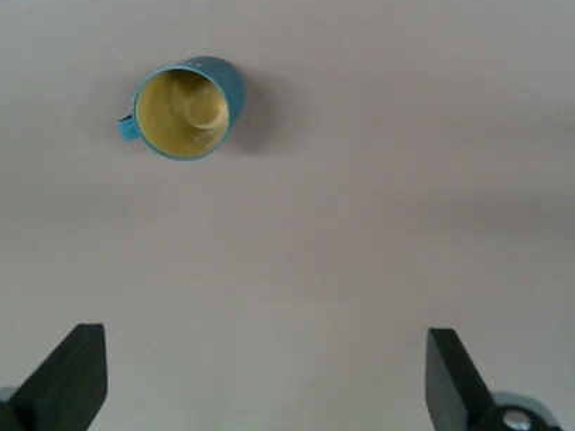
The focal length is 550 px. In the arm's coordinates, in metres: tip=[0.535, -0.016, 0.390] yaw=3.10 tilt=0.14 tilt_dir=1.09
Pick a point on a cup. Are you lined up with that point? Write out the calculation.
Cup: pixel (190, 110)
Where the gripper would land: (316, 104)
Gap right in the image ≈ -0.128 m
Gap up in the image ≈ -0.006 m
Image right, in the arm's axes = (cos(yaw), sin(yaw)) = (cos(3.10), sin(3.10)) = (-0.999, 0.042)
Image up, in the arm's axes = (-sin(yaw), cos(yaw)) = (-0.042, -0.999)
Move = gap right · image right + gap up · image up = -0.128 · (-0.999, 0.042) + (-0.006) · (-0.042, -0.999) = (0.128, 0.001) m
Goal = tip + move = (0.535, -0.016) + (0.128, 0.001) = (0.663, -0.015) m
Distance to move = √(0.128² + 0.001²) = 0.128 m
Lined up (within 0.02 m)? 0.128 ≥ 0.02, so no
